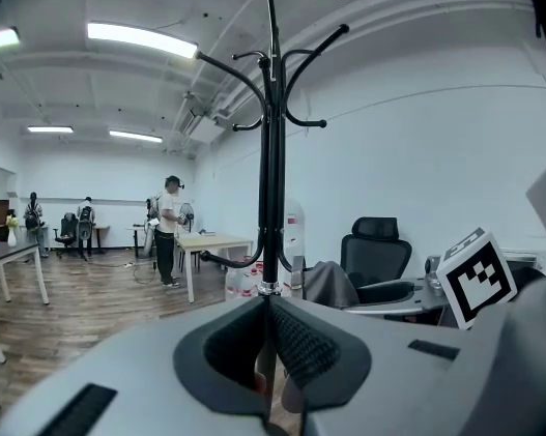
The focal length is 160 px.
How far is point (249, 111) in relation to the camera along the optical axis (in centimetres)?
265.2

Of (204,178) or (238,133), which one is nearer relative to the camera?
(238,133)

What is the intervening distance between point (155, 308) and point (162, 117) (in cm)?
420.4

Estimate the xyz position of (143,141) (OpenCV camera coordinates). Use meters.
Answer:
(-3.882, -2.353, 3.628)

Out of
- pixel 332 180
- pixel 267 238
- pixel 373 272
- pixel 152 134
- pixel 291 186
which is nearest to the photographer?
pixel 267 238

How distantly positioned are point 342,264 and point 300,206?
78.9cm

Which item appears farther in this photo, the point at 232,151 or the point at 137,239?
the point at 137,239

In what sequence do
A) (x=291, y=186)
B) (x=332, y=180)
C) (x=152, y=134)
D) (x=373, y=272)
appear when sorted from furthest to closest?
(x=152, y=134), (x=291, y=186), (x=332, y=180), (x=373, y=272)

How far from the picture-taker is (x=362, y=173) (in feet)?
4.258

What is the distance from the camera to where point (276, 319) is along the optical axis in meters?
0.094

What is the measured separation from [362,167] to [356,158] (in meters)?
0.099

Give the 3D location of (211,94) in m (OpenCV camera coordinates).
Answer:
(-1.167, -2.423, 2.486)

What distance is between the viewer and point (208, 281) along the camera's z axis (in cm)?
276.1

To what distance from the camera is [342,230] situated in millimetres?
1437

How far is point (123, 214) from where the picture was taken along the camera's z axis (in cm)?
365.3

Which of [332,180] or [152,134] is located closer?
[332,180]

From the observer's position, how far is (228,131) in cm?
325.2

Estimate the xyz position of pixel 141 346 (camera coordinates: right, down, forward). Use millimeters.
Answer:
(-53, 52, 40)

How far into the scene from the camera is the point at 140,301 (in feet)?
5.650

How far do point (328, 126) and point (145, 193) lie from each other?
5.283 m

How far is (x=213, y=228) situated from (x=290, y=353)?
3874mm

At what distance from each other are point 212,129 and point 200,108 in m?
0.540

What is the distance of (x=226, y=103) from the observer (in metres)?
2.110
